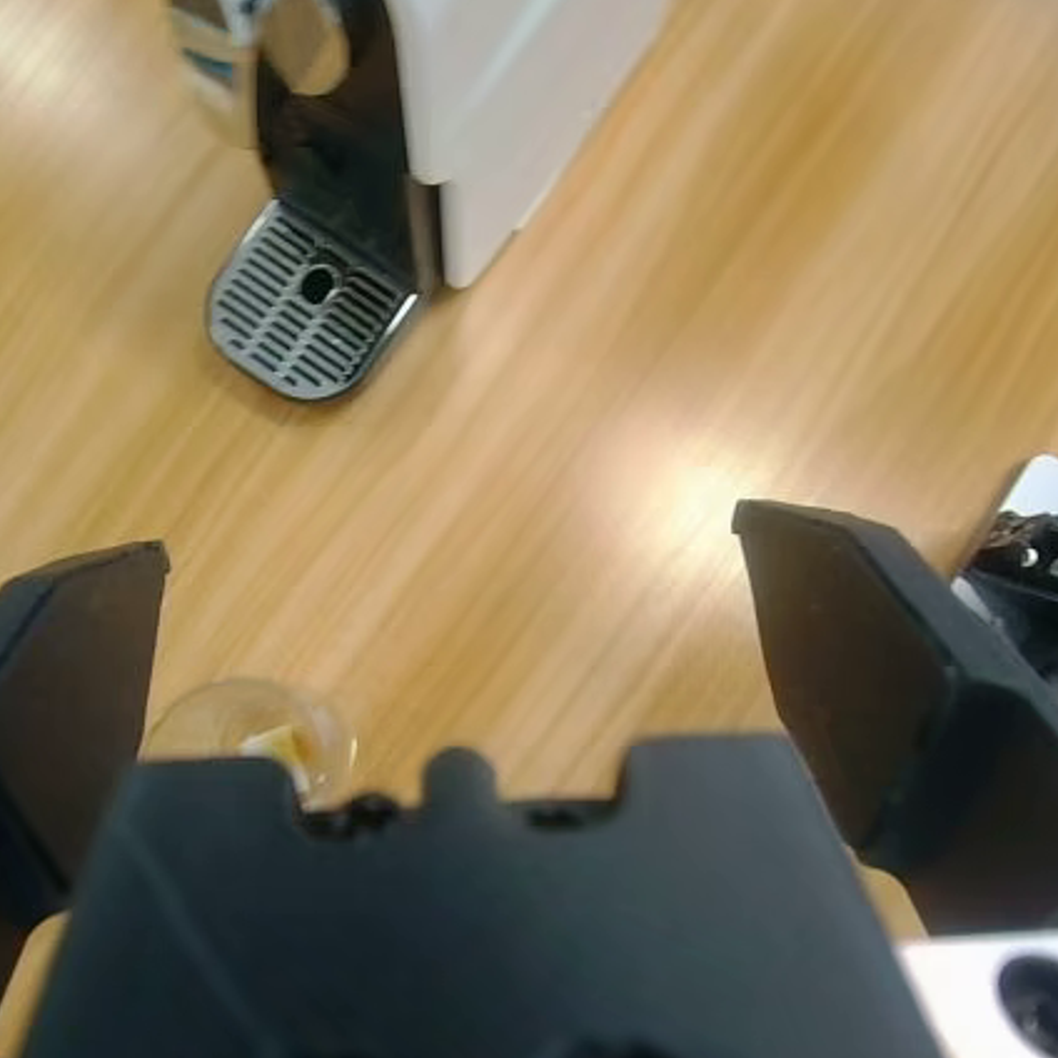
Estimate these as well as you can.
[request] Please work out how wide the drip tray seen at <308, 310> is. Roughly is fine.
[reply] Just about 8 cm.
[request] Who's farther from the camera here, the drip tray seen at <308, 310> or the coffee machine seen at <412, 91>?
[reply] the drip tray
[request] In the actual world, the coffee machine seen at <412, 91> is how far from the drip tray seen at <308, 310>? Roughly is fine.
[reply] approx 14 cm
